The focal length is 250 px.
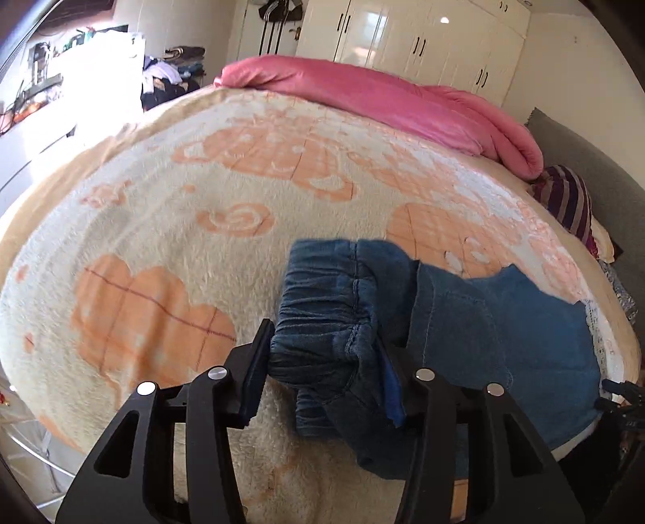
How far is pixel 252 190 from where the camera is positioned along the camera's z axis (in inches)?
9.84

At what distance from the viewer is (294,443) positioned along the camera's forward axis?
10.5 centimetres

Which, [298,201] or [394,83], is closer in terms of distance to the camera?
[298,201]

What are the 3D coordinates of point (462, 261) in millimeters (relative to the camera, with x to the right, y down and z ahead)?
(168, -5, 258)

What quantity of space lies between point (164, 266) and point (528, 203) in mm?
988

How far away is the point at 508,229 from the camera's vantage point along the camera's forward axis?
374mm

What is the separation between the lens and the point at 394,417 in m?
0.066

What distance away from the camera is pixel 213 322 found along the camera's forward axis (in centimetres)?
14.0

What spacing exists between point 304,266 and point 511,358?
0.626ft

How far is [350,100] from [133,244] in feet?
2.497

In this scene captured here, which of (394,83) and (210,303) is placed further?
(394,83)

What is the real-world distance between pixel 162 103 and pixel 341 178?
143.7cm

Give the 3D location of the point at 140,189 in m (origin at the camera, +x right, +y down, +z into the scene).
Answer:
(-0.199, -0.085, 0.210)

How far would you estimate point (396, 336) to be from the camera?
11.8 cm

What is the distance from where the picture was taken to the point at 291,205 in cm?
24.6

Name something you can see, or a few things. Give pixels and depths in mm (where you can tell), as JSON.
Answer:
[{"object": "blanket", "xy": [161, 200], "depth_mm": 206}, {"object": "pants", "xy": [483, 323]}]

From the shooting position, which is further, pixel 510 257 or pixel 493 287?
pixel 510 257

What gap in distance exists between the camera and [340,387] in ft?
0.324
